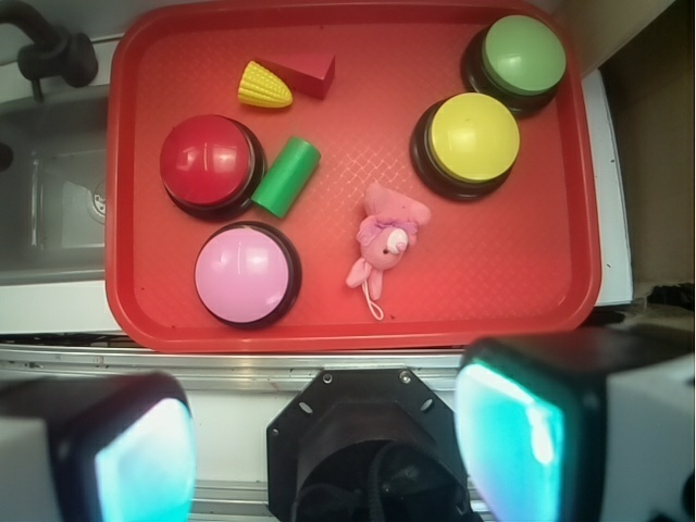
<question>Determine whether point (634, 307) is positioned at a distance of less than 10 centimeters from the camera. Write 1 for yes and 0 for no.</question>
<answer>0</answer>
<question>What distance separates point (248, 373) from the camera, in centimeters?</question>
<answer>Maybe 29.3 centimeters.</answer>
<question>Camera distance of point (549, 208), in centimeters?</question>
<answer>The camera is 31.0 centimeters from point (549, 208).</answer>
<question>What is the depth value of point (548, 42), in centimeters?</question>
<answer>Its depth is about 28.8 centimeters.</answer>
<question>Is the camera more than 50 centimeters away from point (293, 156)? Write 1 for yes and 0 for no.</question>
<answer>0</answer>
